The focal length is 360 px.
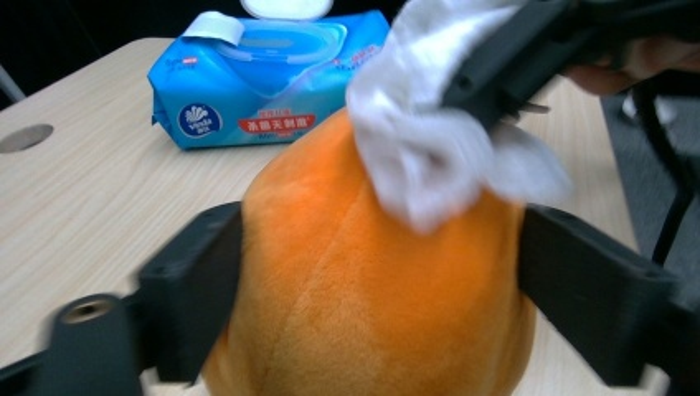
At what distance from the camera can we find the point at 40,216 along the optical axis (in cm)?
26.6

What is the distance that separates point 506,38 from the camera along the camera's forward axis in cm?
7.6

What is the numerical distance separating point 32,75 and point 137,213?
188.6 cm

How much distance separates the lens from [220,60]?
273 millimetres

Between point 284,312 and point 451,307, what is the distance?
4.1cm

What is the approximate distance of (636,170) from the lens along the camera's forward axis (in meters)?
1.143

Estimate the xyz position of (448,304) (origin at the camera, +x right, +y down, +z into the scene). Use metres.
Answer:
(0.024, 0.026, 0.089)

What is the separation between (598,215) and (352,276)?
20.6 centimetres

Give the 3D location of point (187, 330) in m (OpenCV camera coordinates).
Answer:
(-0.029, 0.024, 0.063)

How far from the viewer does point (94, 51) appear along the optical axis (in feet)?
4.147

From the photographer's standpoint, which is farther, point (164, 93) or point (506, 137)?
point (164, 93)

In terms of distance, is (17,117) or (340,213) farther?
(17,117)

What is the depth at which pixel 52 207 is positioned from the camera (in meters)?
0.273

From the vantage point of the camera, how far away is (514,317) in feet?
0.293

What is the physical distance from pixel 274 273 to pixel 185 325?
0.071 ft

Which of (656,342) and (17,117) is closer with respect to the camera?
(656,342)

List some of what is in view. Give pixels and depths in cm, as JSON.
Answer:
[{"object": "toy", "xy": [355, 281], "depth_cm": 8.9}, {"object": "wipe", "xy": [430, 157], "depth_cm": 8.1}]

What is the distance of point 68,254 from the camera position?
23.8 centimetres
